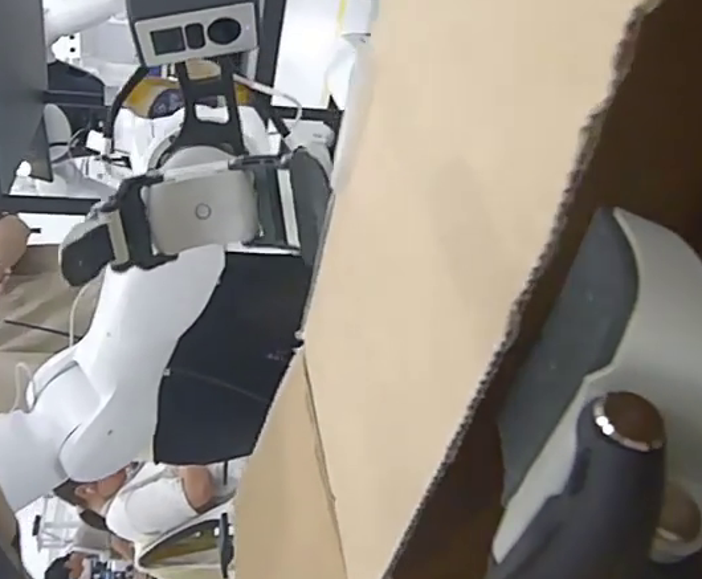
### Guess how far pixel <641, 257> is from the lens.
Looks like 9.1 cm.

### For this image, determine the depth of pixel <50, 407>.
Estimated at 58.5 cm.

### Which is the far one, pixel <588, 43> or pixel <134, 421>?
Pixel <134, 421> is further away.

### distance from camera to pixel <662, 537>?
About 8.5 cm.

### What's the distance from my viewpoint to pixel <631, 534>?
Depth: 7.5 cm.

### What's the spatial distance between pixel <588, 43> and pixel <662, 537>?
The distance is about 6.5 cm.

